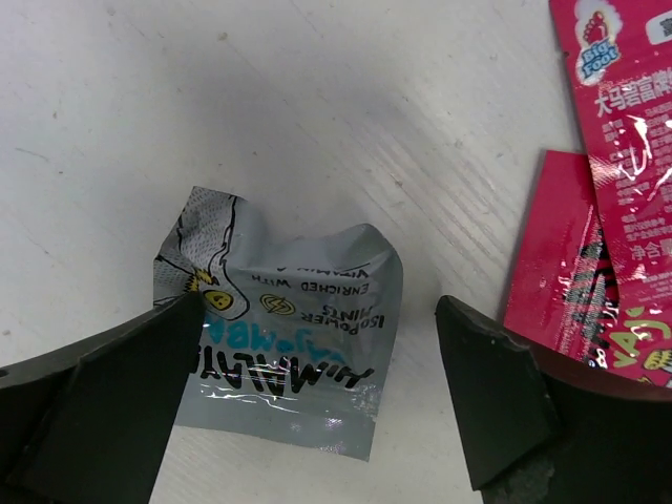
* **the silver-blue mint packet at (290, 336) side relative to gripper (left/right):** left
